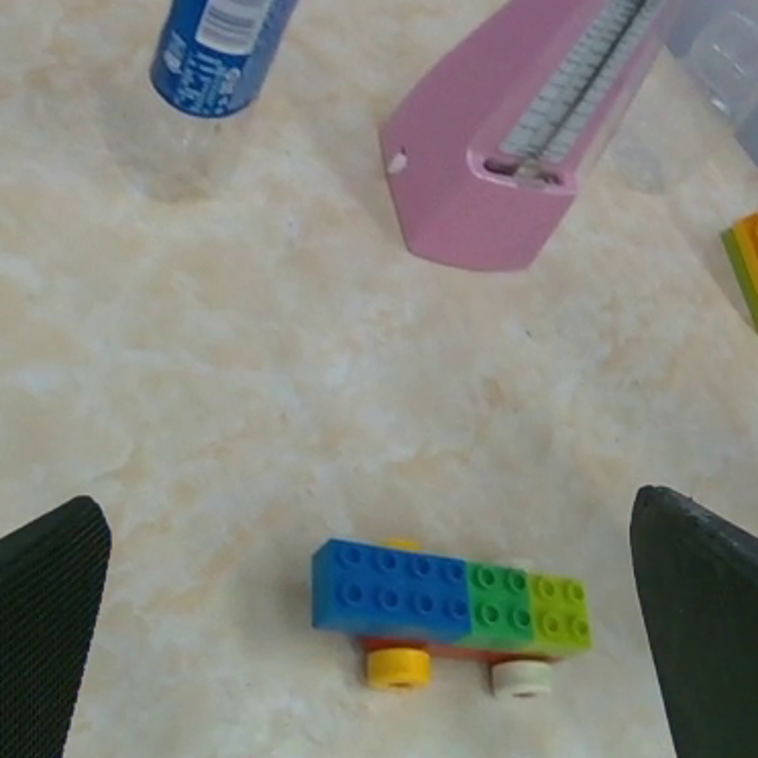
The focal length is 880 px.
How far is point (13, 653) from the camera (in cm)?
10.6
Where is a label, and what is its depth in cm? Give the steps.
Location: (227, 17)
Edge pixels: (167, 17), (272, 58)
Size in pixels = sqrt((272 - 167)^2 + (58 - 17)^2) = 113 px
Real size: about 4.8 cm
Distance = focal length * real size / size in pixels = 880 * 4.8 / 113 = 37.4 cm
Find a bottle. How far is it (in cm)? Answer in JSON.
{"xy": [736, 53], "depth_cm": 58.1}
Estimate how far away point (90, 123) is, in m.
0.466
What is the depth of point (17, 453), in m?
0.364
